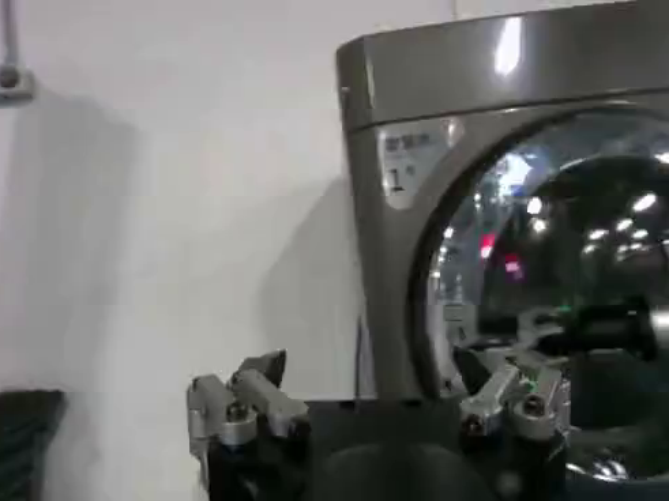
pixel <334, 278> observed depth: 1430 mm
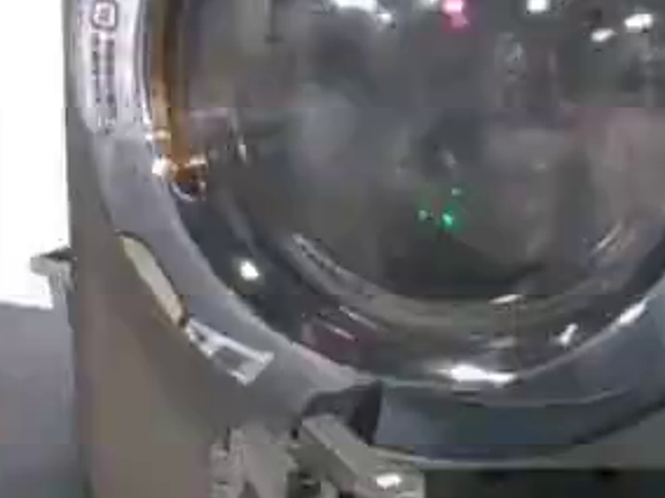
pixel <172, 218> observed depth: 629 mm
